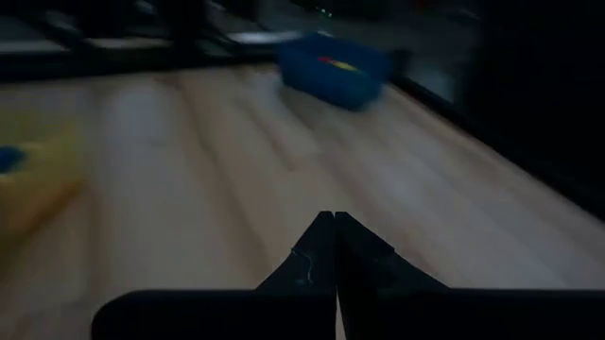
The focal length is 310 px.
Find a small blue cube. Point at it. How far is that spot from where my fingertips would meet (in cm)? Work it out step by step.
Where the fingertips would meet: pixel (335, 223), depth ≈ 10.9 cm
Small blue cube: pixel (335, 69), depth ≈ 48.1 cm
Forward = object depth − fingertip depth = 48.1 − 10.9 = 37.2 cm
Right of the fingertips ≈ 3.6 cm
Down from the fingertips ≈ -17.9 cm
Distance = √(forward² + right² + down²) = √(37.2² + 3.6² + (-17.9)²) = 41.4 cm
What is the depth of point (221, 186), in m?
0.34
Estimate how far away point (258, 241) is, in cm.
28.7
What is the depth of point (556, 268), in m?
0.30
